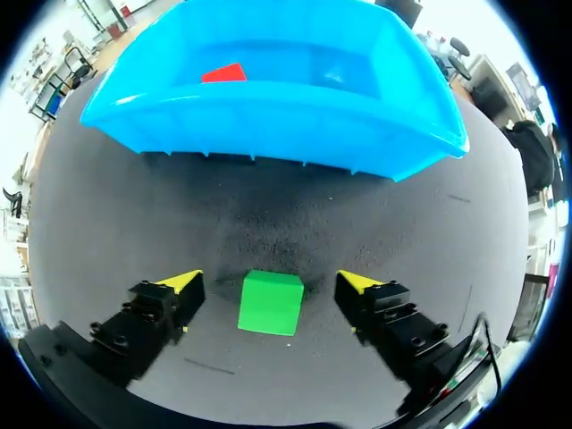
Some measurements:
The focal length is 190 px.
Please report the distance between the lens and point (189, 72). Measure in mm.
Point (189, 72) sits about 141 mm away.
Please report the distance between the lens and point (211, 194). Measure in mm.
Point (211, 194) sits about 126 mm away.
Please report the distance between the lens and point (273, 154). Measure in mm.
Point (273, 154) sits about 117 mm away.
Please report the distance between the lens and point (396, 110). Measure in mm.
Point (396, 110) sits about 54 mm away.
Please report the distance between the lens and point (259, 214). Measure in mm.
Point (259, 214) sits about 122 mm away.
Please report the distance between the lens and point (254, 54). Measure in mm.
Point (254, 54) sits about 142 mm away.
